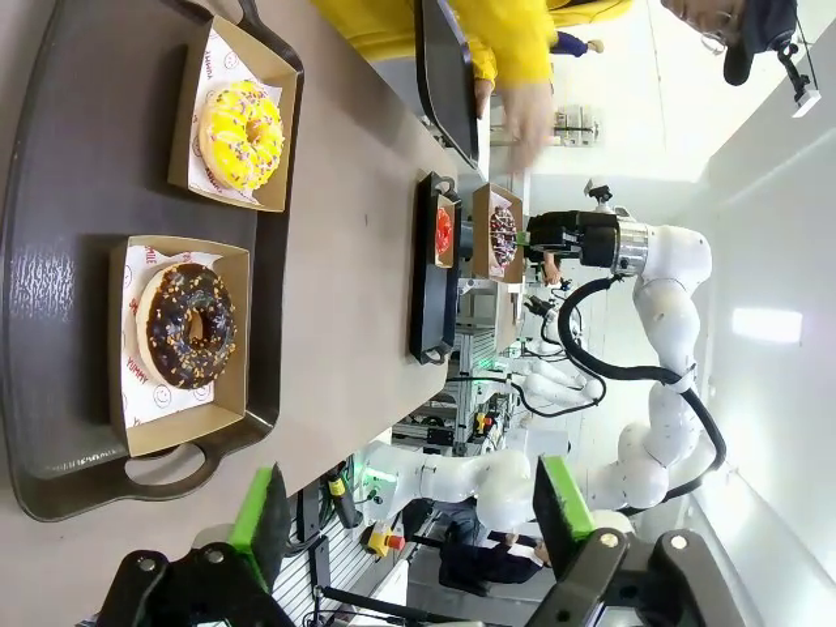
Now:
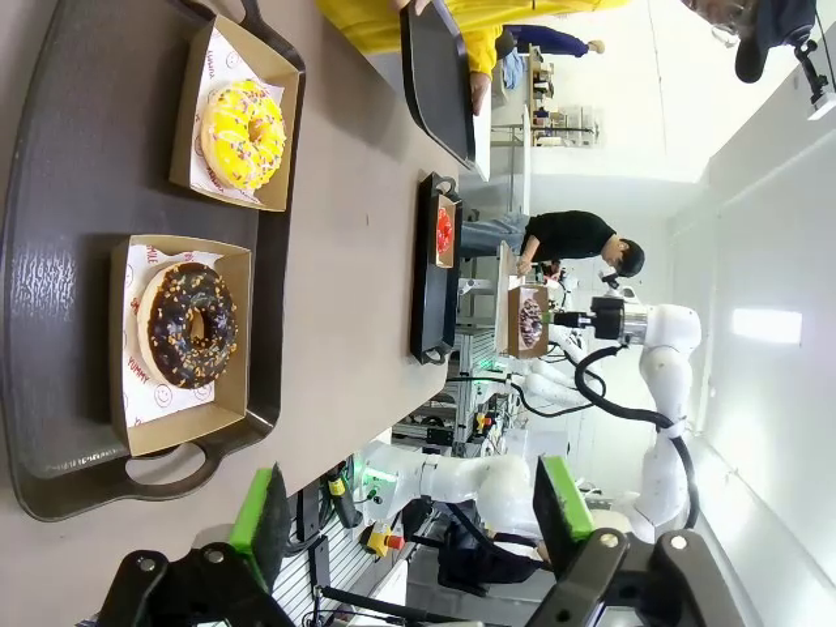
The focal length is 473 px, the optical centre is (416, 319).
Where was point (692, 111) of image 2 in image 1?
[692, 110]
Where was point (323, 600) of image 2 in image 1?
[323, 600]
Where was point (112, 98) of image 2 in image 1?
[111, 99]
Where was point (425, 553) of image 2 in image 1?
[426, 553]
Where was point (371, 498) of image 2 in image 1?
[371, 498]
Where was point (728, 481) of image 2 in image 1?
[728, 480]
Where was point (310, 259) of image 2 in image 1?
[309, 259]
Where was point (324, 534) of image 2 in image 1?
[324, 535]
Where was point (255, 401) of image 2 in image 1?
[254, 401]
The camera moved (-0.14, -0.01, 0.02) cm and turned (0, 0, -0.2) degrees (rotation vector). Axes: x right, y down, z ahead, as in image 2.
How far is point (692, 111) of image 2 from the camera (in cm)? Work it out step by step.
In image 1: (692, 110)
Lens distortion: too large to triangulate
Estimated depth ≈ 396.4 cm
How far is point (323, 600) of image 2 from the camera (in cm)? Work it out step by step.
In image 1: (323, 600)
Lens distortion: too large to triangulate
Estimated depth ≈ 91.5 cm
